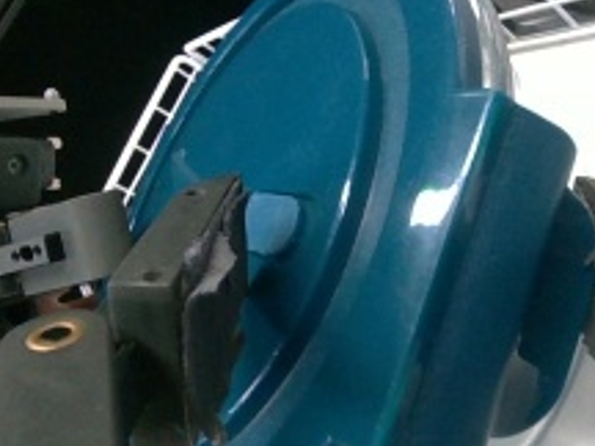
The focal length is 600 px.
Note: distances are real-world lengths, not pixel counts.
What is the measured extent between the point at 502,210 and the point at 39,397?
54 millimetres

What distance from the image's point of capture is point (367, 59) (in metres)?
0.104

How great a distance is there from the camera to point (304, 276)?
0.093 meters

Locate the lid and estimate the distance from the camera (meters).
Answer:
(326,158), 0.102 meters

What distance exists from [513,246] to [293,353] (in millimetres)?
38

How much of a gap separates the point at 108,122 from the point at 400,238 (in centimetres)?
114.4

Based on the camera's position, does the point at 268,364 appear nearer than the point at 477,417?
No

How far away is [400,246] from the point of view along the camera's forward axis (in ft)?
0.255

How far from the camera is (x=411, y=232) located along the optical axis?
7.6 centimetres

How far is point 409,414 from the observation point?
72mm

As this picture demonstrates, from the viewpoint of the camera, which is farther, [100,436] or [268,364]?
[268,364]

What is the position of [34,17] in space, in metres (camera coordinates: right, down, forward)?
(-0.445, -0.352, 1.047)

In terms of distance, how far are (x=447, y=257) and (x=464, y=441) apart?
2.4 cm

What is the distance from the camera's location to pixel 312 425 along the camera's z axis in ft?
0.279

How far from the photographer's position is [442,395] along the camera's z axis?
73 millimetres

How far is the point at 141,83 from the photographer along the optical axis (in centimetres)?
118.6

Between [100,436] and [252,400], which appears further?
[252,400]

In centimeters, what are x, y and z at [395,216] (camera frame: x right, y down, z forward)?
(1.3, -0.1, 8.1)
